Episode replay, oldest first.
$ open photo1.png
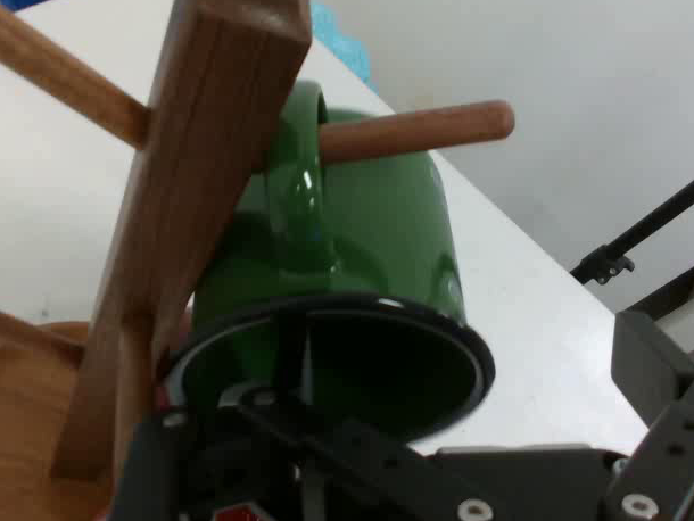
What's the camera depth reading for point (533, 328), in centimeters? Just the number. 63.3
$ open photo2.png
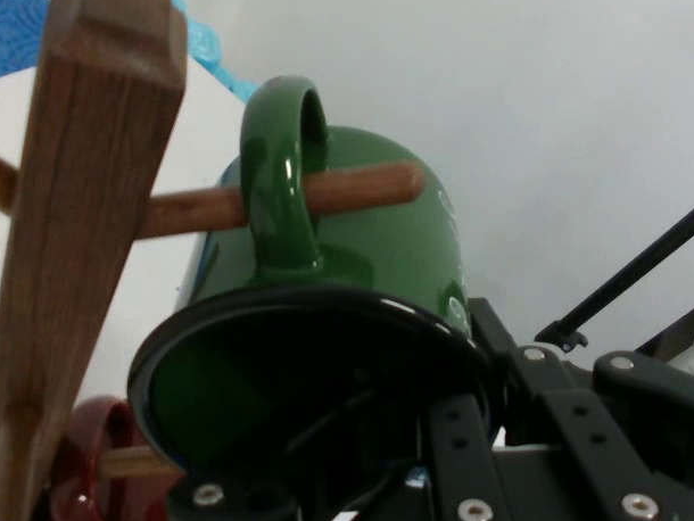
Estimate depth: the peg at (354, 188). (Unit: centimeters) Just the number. 15.6
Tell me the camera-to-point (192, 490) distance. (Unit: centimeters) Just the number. 11.2
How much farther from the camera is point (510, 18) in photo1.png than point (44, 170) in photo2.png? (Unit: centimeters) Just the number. 75.7
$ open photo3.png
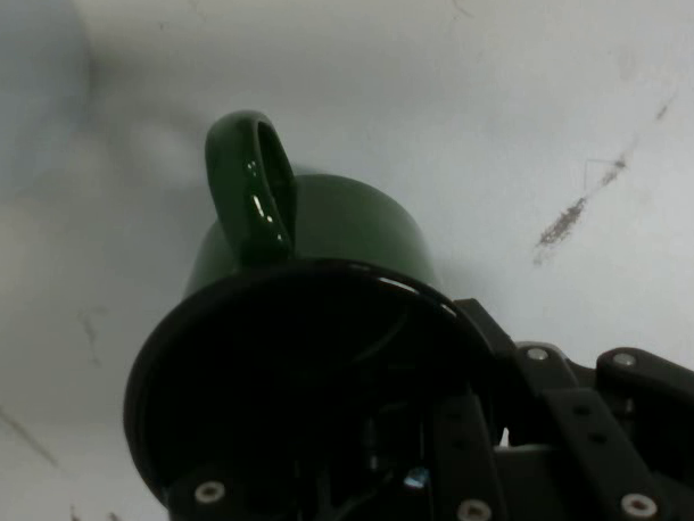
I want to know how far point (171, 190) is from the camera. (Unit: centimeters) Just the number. 22.8
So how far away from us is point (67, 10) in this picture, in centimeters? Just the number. 21.5
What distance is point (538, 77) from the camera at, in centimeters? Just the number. 22.4
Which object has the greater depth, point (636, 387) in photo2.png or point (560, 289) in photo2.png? point (560, 289) in photo2.png
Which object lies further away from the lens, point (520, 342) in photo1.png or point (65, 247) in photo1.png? point (520, 342) in photo1.png
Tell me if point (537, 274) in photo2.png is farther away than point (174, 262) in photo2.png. Yes.
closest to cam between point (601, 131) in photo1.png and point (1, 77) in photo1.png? point (1, 77) in photo1.png
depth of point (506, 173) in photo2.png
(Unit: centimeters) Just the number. 93.2
